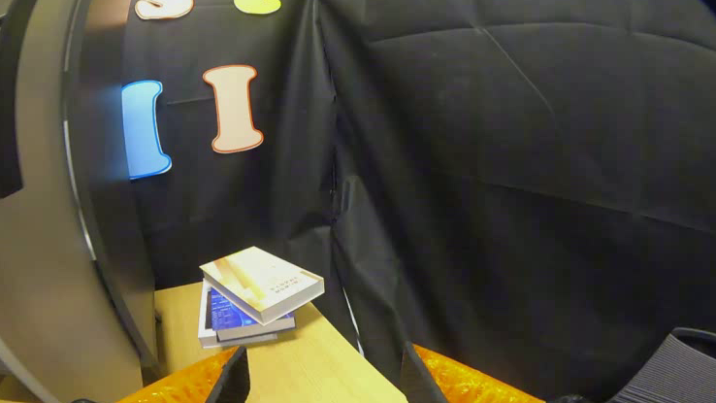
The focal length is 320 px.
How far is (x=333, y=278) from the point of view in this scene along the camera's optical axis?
104.7cm

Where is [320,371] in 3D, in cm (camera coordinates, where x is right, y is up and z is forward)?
(-6.1, -35.2, 48.7)

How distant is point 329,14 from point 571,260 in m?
1.053

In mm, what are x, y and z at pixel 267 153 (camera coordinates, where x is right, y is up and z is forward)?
(-290, 178, 963)

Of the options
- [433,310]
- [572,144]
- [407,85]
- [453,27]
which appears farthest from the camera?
[433,310]

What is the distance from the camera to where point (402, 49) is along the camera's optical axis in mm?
687

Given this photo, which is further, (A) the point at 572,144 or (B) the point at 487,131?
(B) the point at 487,131

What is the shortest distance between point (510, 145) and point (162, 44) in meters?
0.936

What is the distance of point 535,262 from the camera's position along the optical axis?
0.567m

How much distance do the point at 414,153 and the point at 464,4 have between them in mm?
448

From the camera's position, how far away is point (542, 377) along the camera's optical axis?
21.51 inches

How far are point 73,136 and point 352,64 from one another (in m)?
0.798

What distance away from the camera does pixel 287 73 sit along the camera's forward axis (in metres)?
0.945

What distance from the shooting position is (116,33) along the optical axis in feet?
1.143

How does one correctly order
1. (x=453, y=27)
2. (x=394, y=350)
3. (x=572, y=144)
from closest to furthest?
(x=572, y=144) < (x=453, y=27) < (x=394, y=350)

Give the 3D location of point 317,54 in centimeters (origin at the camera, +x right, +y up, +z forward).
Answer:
(-12.2, 57.0, 94.5)

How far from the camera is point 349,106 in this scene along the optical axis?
36.00 inches

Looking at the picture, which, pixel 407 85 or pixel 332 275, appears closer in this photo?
pixel 407 85

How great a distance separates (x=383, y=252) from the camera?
0.959m

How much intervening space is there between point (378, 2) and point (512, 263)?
0.818m

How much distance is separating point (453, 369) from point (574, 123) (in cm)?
54.3

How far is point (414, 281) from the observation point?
879mm

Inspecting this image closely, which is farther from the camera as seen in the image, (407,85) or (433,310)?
(433,310)
